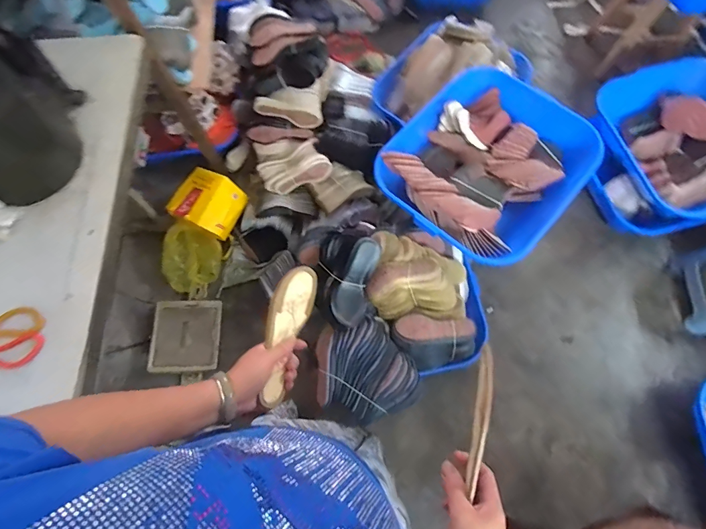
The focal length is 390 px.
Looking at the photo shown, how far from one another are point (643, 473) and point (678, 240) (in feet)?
3.077

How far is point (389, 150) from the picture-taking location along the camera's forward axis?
48.59 inches

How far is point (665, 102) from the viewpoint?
1.529 meters

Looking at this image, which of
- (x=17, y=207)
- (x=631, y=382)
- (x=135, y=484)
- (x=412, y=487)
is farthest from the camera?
(x=631, y=382)

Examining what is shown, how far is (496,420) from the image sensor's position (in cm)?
145.3

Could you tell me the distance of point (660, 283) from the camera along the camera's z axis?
4.985 feet

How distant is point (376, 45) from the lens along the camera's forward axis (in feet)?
6.895

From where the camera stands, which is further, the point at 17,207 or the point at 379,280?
the point at 379,280

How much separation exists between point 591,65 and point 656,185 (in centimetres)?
95.1

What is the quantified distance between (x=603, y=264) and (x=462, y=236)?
2.377 ft

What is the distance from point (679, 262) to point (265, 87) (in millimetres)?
1669

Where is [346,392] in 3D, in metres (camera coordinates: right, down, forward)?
(-0.019, 0.368, 1.140)

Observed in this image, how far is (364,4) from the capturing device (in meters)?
2.094

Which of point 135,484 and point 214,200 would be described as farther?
point 214,200

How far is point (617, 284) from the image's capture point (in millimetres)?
1515

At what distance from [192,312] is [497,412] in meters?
1.193

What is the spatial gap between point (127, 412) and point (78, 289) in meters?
0.416

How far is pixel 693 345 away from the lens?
58.42 inches

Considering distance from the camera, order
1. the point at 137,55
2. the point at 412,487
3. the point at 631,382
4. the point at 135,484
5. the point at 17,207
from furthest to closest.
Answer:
1. the point at 631,382
2. the point at 412,487
3. the point at 137,55
4. the point at 17,207
5. the point at 135,484

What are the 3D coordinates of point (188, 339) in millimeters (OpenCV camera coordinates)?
(-610, 278, 1466)

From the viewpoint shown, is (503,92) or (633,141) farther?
(633,141)

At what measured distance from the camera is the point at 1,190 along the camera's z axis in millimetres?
777

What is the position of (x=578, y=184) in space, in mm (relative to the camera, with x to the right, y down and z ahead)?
(678, -241, 1174)
